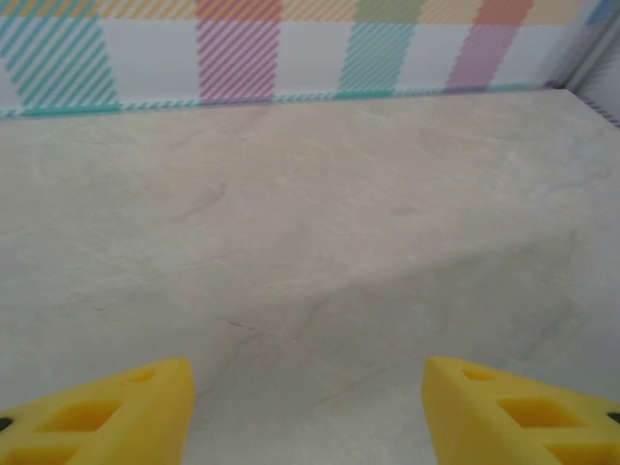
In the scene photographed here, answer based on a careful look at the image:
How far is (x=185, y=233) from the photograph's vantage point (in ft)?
0.994

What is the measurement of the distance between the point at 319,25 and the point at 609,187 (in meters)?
0.386

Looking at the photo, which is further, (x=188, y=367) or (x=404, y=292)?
(x=404, y=292)

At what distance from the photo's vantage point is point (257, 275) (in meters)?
0.290

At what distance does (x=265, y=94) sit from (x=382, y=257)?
26.0cm

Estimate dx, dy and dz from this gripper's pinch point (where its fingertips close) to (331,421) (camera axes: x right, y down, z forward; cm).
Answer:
(1.6, 8.0, 13.9)

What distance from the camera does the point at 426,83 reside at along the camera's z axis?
536 mm

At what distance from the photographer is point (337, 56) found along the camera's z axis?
45.6cm

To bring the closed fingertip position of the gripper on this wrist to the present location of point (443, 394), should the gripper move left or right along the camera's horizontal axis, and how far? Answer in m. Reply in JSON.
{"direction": "right", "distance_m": 0.029}

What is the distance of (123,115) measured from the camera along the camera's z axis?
38.3cm

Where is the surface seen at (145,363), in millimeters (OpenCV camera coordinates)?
(-99, 81, 236)

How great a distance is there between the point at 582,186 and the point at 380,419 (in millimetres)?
380

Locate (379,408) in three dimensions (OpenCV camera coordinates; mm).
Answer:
(48, 111, 241)

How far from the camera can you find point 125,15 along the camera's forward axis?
34.9cm

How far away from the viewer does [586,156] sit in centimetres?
47.8

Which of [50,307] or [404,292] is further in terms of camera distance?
[404,292]

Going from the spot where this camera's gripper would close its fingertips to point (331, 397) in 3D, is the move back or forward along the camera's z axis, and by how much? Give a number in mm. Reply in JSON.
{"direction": "forward", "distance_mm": 148}

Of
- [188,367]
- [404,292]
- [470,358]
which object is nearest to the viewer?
[188,367]

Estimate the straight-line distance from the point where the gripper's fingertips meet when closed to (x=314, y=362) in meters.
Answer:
0.169

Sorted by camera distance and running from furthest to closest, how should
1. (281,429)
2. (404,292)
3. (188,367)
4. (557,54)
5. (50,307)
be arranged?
(557,54)
(404,292)
(50,307)
(281,429)
(188,367)

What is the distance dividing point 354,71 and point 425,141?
0.435ft

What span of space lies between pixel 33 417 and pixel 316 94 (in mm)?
475

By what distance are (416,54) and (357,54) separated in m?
0.087

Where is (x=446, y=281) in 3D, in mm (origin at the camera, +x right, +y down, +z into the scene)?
(118, 40, 315)

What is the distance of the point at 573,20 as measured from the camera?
547mm

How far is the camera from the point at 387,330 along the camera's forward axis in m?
0.277
